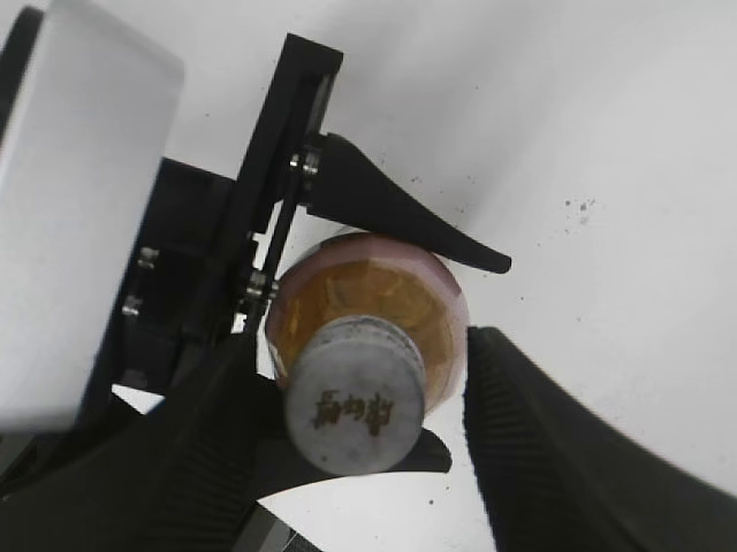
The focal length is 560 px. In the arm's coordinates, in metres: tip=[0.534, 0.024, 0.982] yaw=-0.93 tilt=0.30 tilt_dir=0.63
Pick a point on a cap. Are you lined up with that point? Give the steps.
Cap: at (352, 409)
Where the gripper would land: (365, 373)
Offset right in the image ≈ -0.003 m
Offset up in the image ≈ -0.008 m
Image right, in the arm's axes = (cos(yaw), sin(yaw)) = (cos(-0.93), sin(-0.93)) = (0.598, -0.802)
Image up, in the arm's axes = (-sin(yaw), cos(yaw)) = (0.802, 0.598)
Move = offset right · image right + offset up · image up = -0.003 · (0.598, -0.802) + (-0.008) · (0.802, 0.598) = (-0.008, -0.002) m
Target = tip + move = (0.534, 0.024) + (-0.008, -0.002) = (0.526, 0.022) m
Distance to move = √((-0.008)² + (-0.002)²) = 0.008 m
Lined up (within 0.02 m)? 0.008 < 0.02, so yes
